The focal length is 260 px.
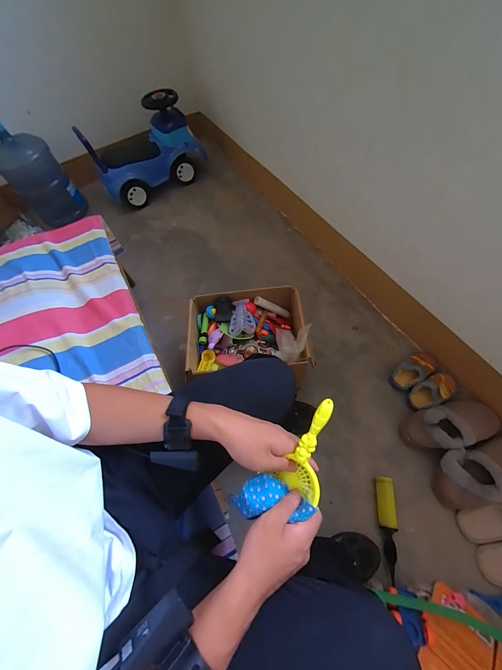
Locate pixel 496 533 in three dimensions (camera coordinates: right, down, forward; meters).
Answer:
(0.633, 0.511, 0.675)

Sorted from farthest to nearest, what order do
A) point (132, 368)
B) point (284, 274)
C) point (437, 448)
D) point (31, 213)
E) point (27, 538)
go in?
point (31, 213)
point (284, 274)
point (437, 448)
point (132, 368)
point (27, 538)

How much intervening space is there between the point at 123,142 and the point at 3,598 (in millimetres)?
1931

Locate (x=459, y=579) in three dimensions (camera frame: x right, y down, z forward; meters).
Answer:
(0.517, 0.605, 0.650)

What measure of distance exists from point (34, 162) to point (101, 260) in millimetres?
852

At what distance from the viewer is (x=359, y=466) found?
0.796 metres

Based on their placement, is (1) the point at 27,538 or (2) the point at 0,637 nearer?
(2) the point at 0,637

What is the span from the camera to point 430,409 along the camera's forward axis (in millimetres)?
790

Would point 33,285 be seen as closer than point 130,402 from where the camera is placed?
No

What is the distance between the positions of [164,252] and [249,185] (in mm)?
592

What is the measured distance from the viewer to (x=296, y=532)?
33.1cm

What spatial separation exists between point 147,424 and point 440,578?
83.8 cm

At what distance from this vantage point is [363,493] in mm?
759

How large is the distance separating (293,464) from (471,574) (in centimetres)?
69.5

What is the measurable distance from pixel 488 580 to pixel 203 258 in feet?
4.507

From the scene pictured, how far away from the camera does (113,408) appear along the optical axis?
0.353 m

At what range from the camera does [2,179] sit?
1242mm

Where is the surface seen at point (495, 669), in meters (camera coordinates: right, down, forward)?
(0.516, 0.706, 0.554)

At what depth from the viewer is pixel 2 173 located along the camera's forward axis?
4.044 ft

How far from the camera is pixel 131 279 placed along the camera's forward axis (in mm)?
1184

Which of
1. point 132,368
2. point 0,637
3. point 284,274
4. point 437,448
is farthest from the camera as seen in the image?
point 284,274

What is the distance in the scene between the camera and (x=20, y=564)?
22.9 centimetres

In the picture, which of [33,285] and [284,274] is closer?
[33,285]
